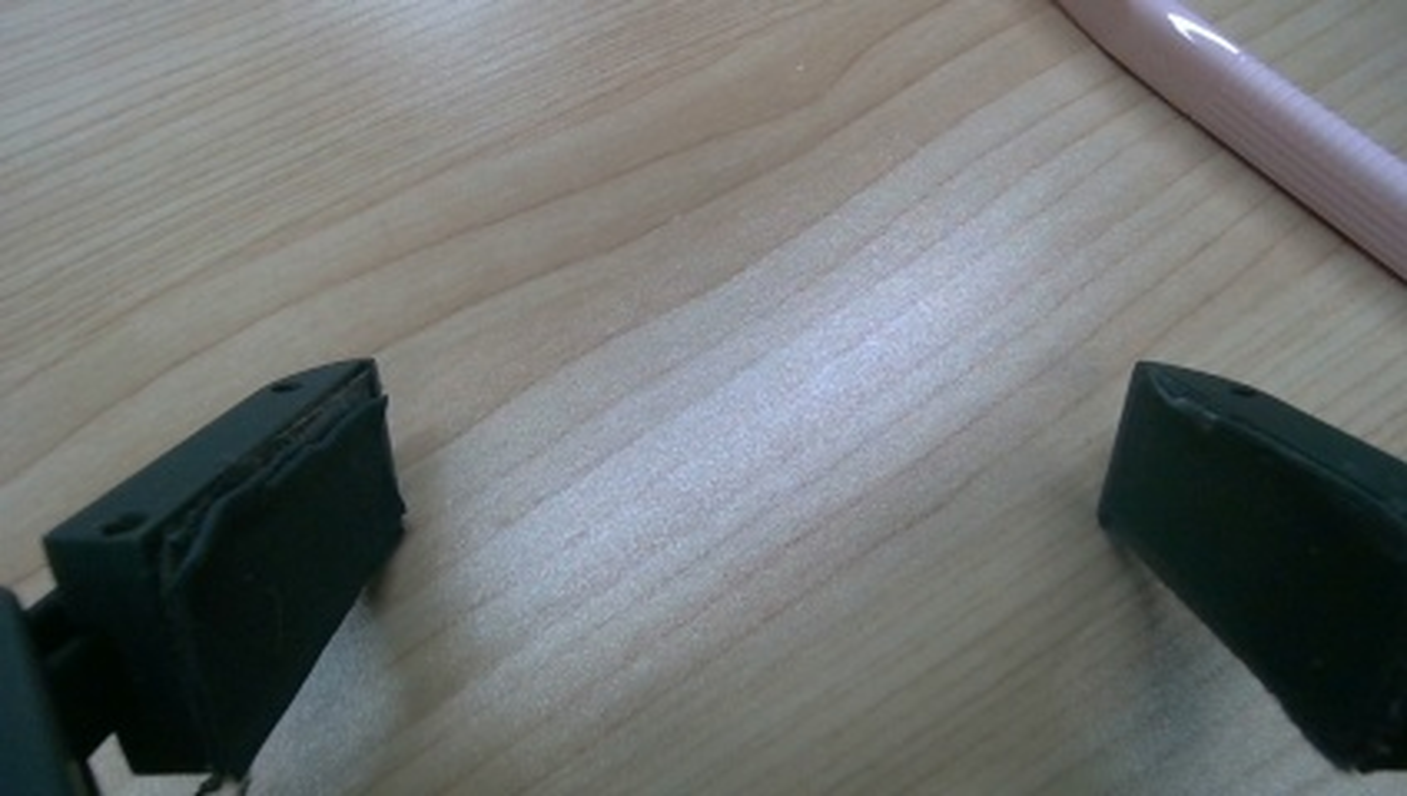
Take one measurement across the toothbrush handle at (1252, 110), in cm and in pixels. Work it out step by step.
Physical span ≈ 1.4 cm
Edge pixels: (1227, 145), (1279, 76)
Span in the image = √((1279 − 1227)² + (145 − 76)²) = 86 px
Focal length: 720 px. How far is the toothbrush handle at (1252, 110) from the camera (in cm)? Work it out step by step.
Depth = focal length × physical span ÷ span in the image = 720 × 1.4 ÷ 86 = 11.7 cm
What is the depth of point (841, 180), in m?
0.120
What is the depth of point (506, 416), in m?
0.103
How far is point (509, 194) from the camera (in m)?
0.118
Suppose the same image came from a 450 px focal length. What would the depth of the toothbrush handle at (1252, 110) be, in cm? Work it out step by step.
Depth = focal length × physical span ÷ span in the image = 450 × 1.4 ÷ 86 = 7.3 cm
